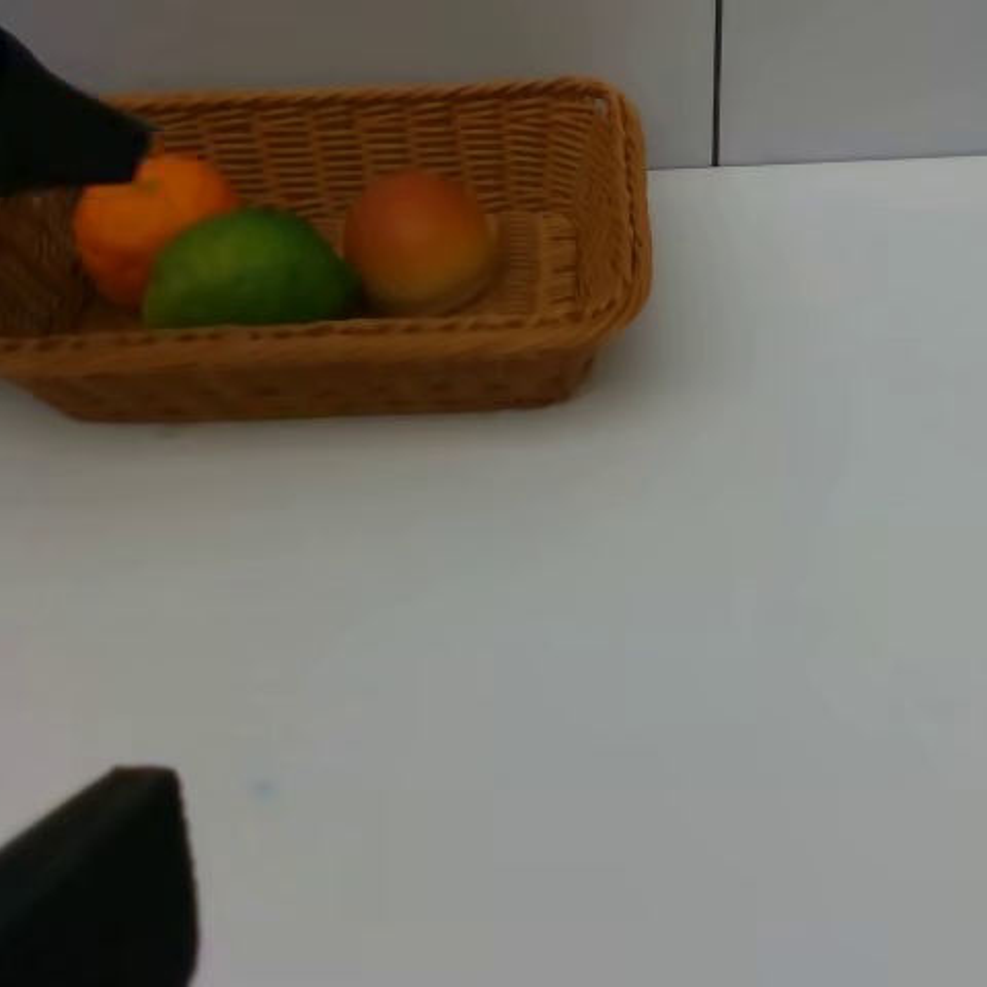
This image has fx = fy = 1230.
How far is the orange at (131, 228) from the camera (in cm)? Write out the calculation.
True span ≈ 6.8 cm
Edges: (87, 273), (199, 161)
Span in the image = √((199 − 87)² + (273 − 161)²) = 158 px
Distance = focal length × true span ÷ span in the image = 1230 × 6.8 ÷ 158 = 52.9 cm
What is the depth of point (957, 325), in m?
0.551
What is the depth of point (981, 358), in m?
0.536
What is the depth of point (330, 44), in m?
0.584
